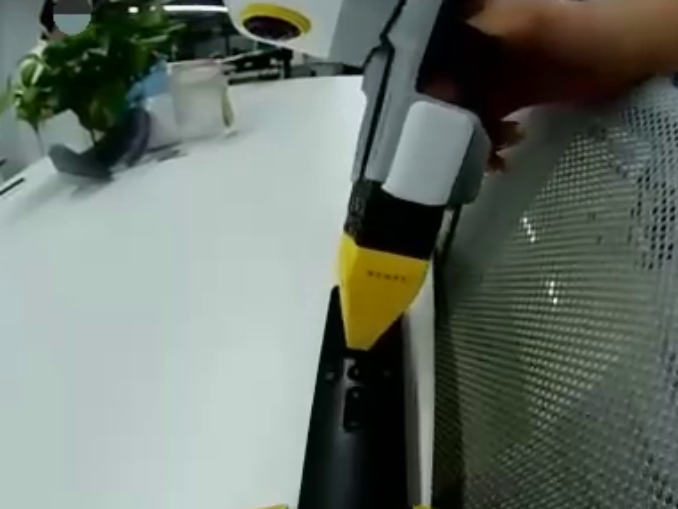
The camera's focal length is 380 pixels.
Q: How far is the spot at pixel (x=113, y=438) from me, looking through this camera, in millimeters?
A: 141
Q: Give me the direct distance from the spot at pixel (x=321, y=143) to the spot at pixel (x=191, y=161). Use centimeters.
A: 17.8
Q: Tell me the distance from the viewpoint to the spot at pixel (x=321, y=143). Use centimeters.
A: 49.5
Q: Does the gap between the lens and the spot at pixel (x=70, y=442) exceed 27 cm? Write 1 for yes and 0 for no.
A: 0
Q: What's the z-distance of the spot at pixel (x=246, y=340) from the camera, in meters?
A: 0.194
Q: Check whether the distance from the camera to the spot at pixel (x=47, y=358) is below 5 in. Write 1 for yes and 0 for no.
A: 0
